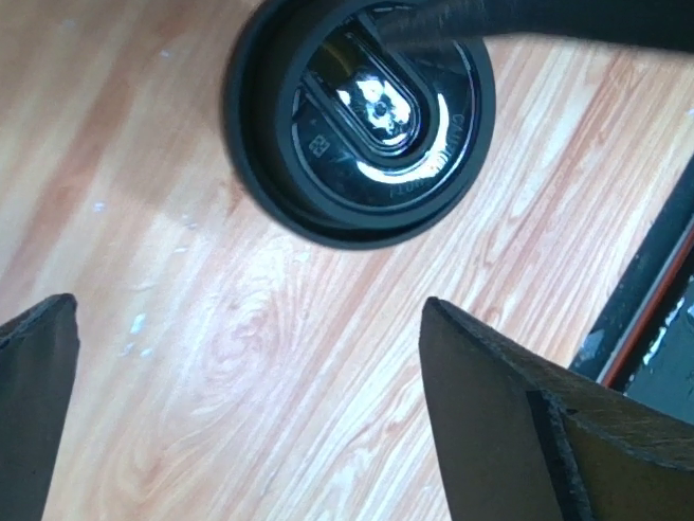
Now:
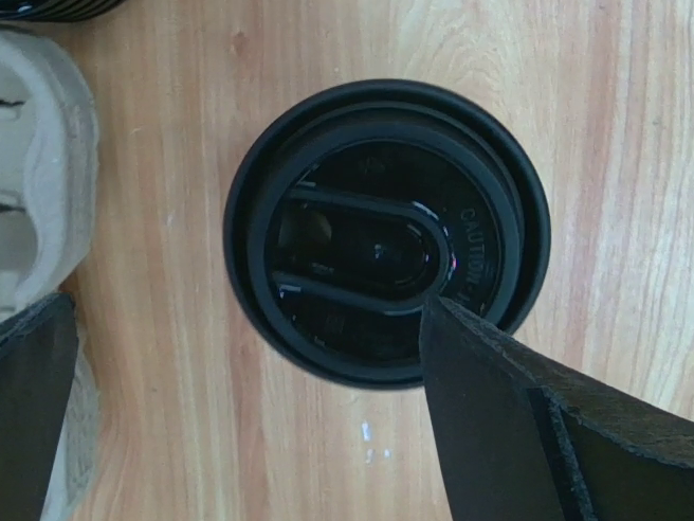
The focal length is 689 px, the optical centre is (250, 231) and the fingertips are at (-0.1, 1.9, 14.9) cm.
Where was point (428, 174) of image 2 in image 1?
[452, 66]
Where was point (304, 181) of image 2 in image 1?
[373, 14]
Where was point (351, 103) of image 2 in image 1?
out of view
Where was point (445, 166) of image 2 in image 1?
[463, 70]
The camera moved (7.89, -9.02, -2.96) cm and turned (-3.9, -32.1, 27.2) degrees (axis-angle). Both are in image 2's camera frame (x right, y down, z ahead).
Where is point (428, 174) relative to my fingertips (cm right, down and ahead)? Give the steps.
In image 1: (452, 66)
Lens distortion: small
Corrected for the turn = (452, 66) rotated by (3.9, 32.1, -27.2) degrees = (838, -278)
Disparity in y = -278 - 174 = -452 px
Pixels from centre = -278 - 231 = -509 px
Depth = (focal length * move down - pixels from centre * move ahead) / disparity = (689 * (-9.02) - (-509) * (-2.96)) / (-452) = (-6214.78 - 1506.64) / (-452) = -7721.42 / (-452) = 17.1 cm
Right of the camera = (x - centre x) * depth / focal length = (428 - 250) * 17.1 / 689 = 4.4 cm
Down from the camera = (y - centre y) * depth / focal length = (174 - 231) * 17.1 / 689 = -1.4 cm
From the fingertips = (right, down, depth) - fingertips = (4.4, -1.4, 17.1) - (-0.1, 1.9, 14.9) = (4.5, -3.3, 2.2) cm
Would closing now pinch that exact spot? no
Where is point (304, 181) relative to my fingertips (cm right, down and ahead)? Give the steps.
In image 1: (373, 14)
Lens distortion: small
Corrected for the turn = (373, 14) rotated by (3.9, 32.1, -27.2) degrees = (682, -253)
Disparity in y = -253 - 181 = -434 px
Pixels from centre = -253 - 231 = -484 px
Depth = (focal length * move down - pixels from centre * move ahead) / disparity = (689 * (-9.02) - (-484) * (-2.96)) / (-434) = (-6214.78 - 1432.64) / (-434) = -7647.42 / (-434) = 17.6 cm
Right of the camera = (x - centre x) * depth / focal length = (304 - 250) * 17.6 / 689 = 1.4 cm
Down from the camera = (y - centre y) * depth / focal length = (181 - 231) * 17.6 / 689 = -1.3 cm
From the fingertips = (right, down, depth) - fingertips = (1.4, -1.3, 17.6) - (-0.1, 1.9, 14.9) = (1.5, -3.2, 2.7) cm
Would closing now pinch that exact spot? no
